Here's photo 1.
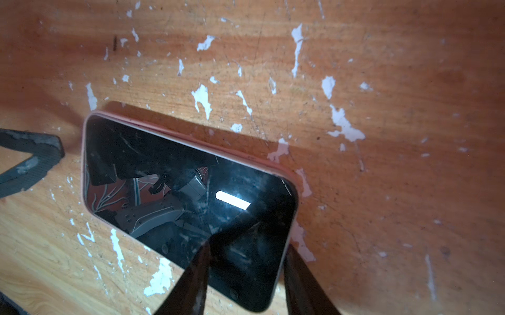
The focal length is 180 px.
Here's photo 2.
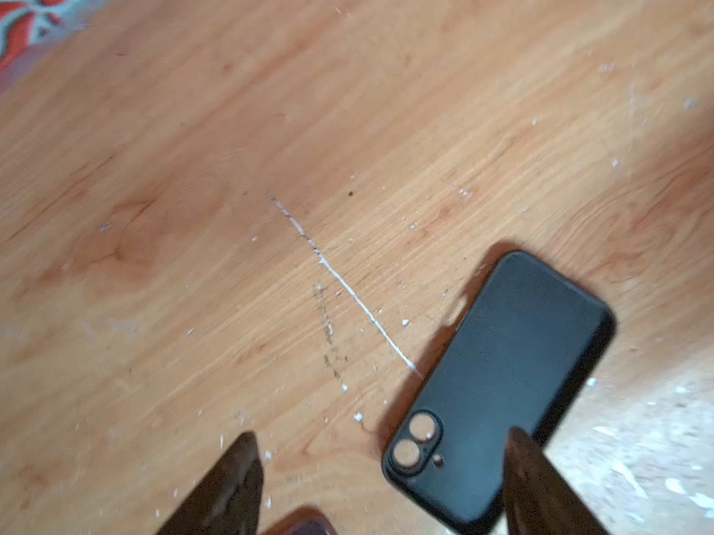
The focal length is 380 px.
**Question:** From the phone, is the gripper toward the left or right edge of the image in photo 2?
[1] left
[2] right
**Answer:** [1] left

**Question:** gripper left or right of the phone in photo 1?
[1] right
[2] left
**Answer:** [1] right

